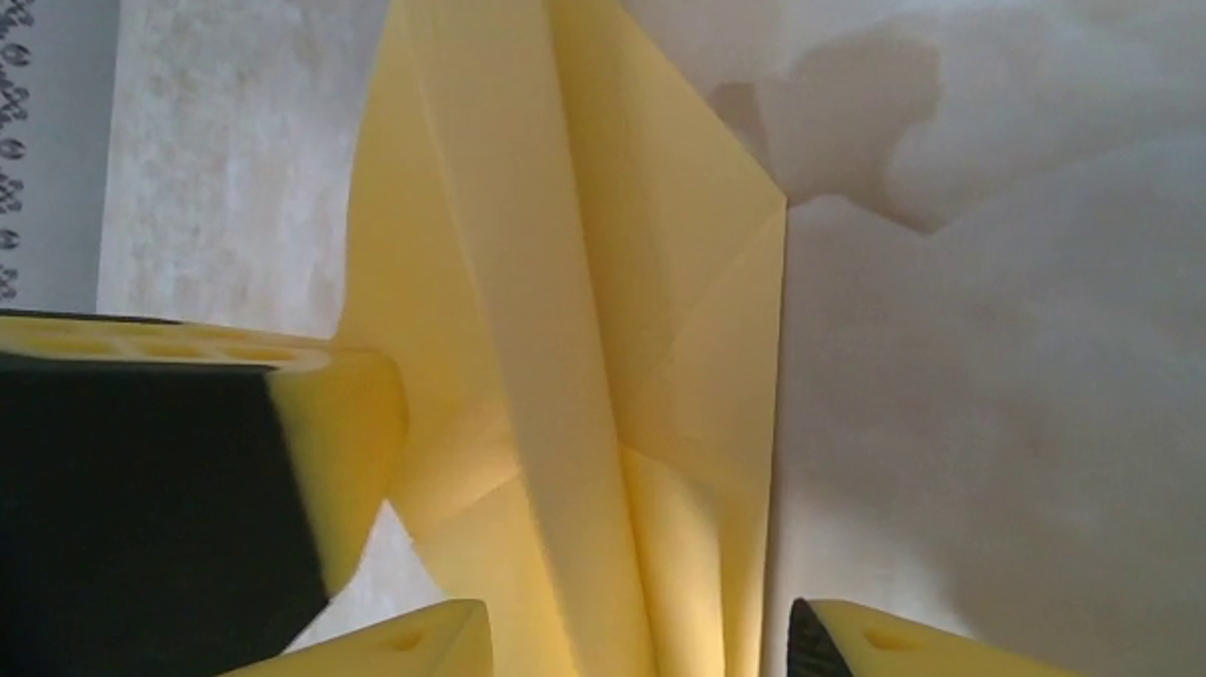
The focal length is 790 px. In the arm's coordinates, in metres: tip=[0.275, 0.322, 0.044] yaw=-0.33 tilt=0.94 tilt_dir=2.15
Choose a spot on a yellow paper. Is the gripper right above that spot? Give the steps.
Yellow paper: pixel (567, 237)
Going straight down, the gripper lands at: (811, 589)
Error right in the picture: about -0.040 m
Error up in the picture: about 0.057 m
Picture right, in the arm's axes = (cos(yaw), sin(yaw)) = (cos(-0.33), sin(-0.33)) = (0.946, -0.324)
Picture up, in the arm's axes = (-sin(yaw), cos(yaw)) = (0.324, 0.946)
Move = error right * picture right + error up * picture up = -0.040 * (0.946, -0.324) + 0.057 * (0.324, 0.946) = (-0.019, 0.067) m
Goal = tip + move = (0.275, 0.322) + (-0.019, 0.067) = (0.256, 0.389) m
Distance to move = sqrt((-0.019)^2 + 0.067^2) = 0.070 m
Lined up (within 0.02 m)? 0.070 >= 0.02, so no
